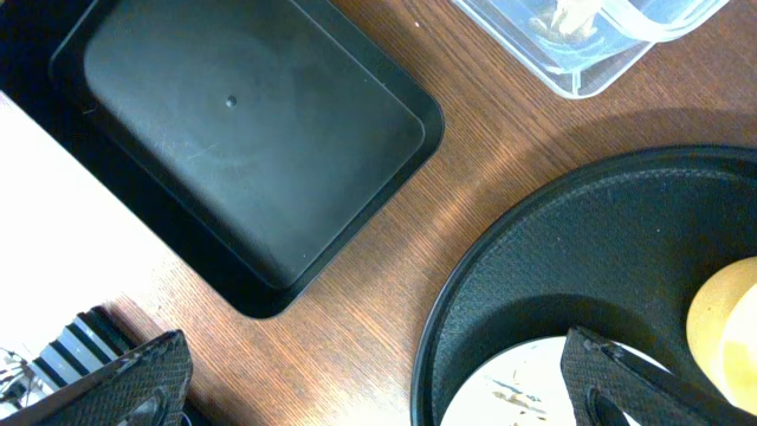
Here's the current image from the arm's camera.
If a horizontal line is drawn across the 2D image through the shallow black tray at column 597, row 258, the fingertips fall below it.
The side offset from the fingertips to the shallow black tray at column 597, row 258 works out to 15.6 cm to the right.
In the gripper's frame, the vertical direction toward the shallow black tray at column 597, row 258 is down.
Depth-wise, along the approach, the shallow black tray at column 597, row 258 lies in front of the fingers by 16.0 cm.
